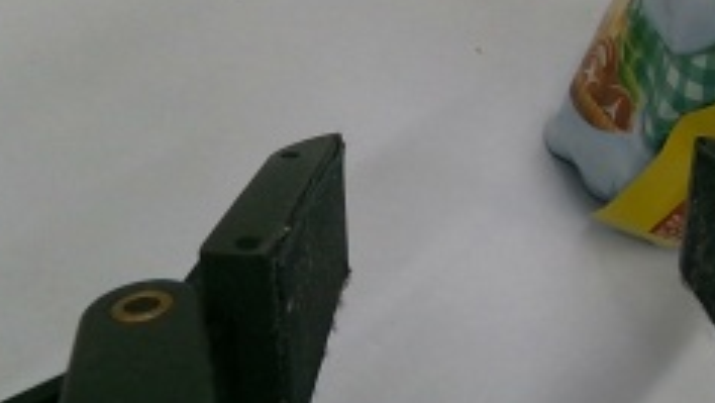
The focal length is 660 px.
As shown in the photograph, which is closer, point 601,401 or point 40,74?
point 601,401

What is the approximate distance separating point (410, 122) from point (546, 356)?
0.245ft

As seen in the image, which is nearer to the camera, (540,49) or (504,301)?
(504,301)

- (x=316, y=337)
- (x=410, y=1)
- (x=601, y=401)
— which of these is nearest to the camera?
(x=316, y=337)

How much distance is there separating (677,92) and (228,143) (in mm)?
114

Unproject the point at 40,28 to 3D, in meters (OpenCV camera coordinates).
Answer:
(-0.086, -0.048, 0.191)

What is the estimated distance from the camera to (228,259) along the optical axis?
76 millimetres

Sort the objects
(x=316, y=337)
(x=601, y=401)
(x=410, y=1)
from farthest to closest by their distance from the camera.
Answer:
(x=410, y=1), (x=601, y=401), (x=316, y=337)

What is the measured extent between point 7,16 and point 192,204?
76 mm

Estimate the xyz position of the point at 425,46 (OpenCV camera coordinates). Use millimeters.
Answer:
(21, -48, 201)

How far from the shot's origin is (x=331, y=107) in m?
0.189

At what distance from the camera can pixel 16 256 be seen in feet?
0.542

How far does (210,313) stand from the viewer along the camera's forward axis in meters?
0.079

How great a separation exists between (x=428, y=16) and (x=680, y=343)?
122 millimetres

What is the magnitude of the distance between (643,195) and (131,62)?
0.140 m

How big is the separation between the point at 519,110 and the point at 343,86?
5.3 centimetres

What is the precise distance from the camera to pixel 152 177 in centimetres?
17.6

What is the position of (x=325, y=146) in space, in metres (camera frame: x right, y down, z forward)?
(-0.005, -0.008, 0.103)

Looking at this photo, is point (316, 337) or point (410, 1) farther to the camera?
point (410, 1)

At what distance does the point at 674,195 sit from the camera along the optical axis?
0.145 meters

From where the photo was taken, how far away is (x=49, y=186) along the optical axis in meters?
0.173

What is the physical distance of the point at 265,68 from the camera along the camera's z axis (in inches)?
7.57

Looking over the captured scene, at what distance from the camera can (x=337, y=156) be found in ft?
0.341
